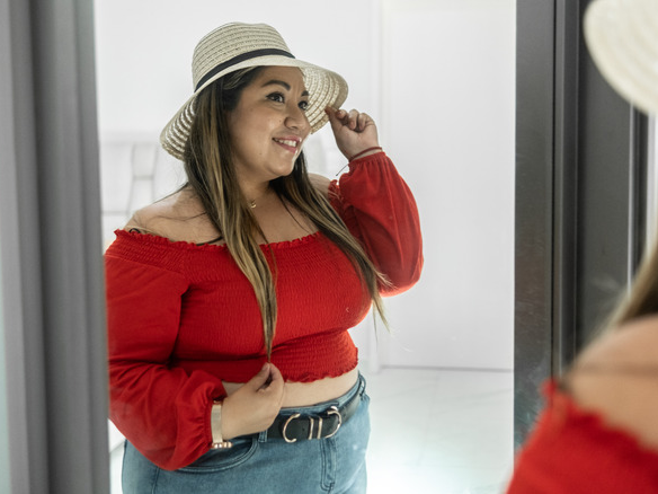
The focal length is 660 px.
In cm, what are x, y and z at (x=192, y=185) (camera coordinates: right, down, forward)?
(-23, -10, 114)

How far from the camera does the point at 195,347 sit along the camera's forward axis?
3.42 feet

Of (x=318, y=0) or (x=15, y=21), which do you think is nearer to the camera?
(x=15, y=21)

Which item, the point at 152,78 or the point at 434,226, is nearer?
the point at 152,78

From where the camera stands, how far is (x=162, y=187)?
3.76 ft

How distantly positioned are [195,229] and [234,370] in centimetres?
23

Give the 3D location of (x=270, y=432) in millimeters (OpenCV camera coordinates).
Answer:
(-90, 288, 1039)

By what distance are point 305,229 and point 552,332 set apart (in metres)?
0.45

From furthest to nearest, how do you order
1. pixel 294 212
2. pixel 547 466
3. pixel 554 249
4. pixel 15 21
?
1. pixel 294 212
2. pixel 554 249
3. pixel 15 21
4. pixel 547 466

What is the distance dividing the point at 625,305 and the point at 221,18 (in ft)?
3.01

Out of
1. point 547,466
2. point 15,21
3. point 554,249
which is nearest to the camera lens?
point 547,466

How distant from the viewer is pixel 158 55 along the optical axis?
1.08m

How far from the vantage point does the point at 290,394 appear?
1064 mm

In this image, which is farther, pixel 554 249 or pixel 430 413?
pixel 430 413

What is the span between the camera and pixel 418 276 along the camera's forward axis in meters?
1.26

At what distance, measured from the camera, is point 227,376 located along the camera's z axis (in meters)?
1.05

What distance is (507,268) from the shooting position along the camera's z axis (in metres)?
1.21

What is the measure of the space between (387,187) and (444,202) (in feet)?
0.41

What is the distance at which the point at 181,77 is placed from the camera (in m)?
1.14

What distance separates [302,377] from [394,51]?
0.63m

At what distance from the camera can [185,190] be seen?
1.13 metres

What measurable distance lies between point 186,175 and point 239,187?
9cm

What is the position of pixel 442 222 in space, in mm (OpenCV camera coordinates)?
(218, -47, 1266)
